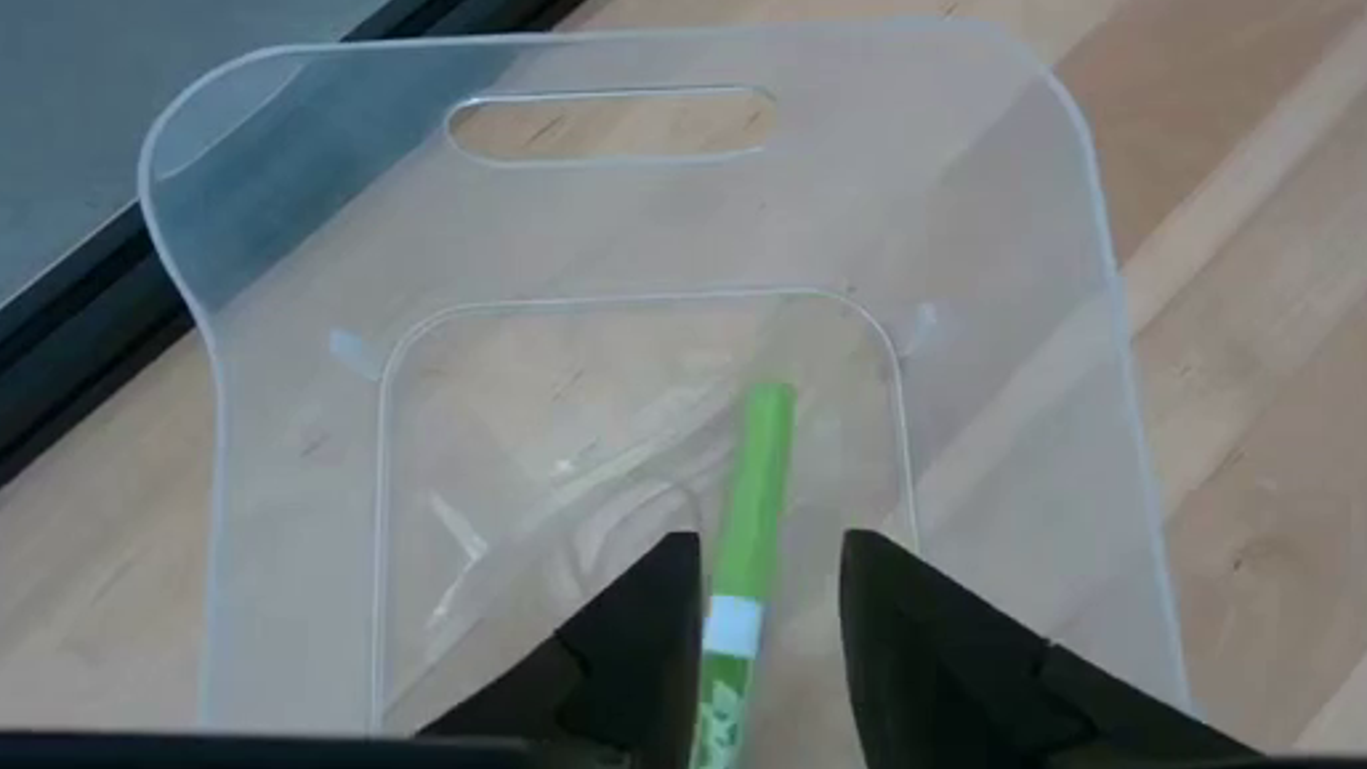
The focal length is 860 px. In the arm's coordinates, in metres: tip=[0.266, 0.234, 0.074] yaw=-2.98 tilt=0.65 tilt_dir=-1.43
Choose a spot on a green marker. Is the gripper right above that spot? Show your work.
Green marker: pixel (745, 562)
Going straight down, the gripper lands at: (726, 611)
Gap right in the image ≈ 0.005 m
Gap up in the image ≈ 0.009 m
Image right, in the arm's axes = (cos(yaw), sin(yaw)) = (cos(-2.98), sin(-2.98)) = (-0.987, -0.161)
Image up, in the arm's axes = (-sin(yaw), cos(yaw)) = (0.161, -0.987)
Move = gap right × image right + gap up × image up = 0.005 × (-0.987, -0.161) + 0.009 × (0.161, -0.987) = (-0.003, -0.010) m
Goal = tip + move = (0.266, 0.234) + (-0.003, -0.010) = (0.263, 0.224) m
Distance to move = √((-0.003)² + (-0.010)²) = 0.010 m
Lined up (within 0.02 m)? 0.010 < 0.02, so yes
